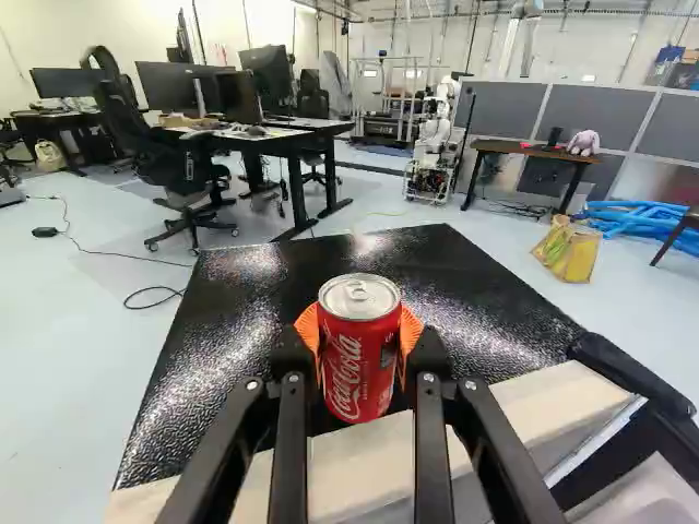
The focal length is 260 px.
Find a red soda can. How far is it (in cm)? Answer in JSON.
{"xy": [359, 377], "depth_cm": 18.1}
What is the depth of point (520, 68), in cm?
293.7
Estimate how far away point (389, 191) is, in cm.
332.5
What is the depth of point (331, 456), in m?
0.195
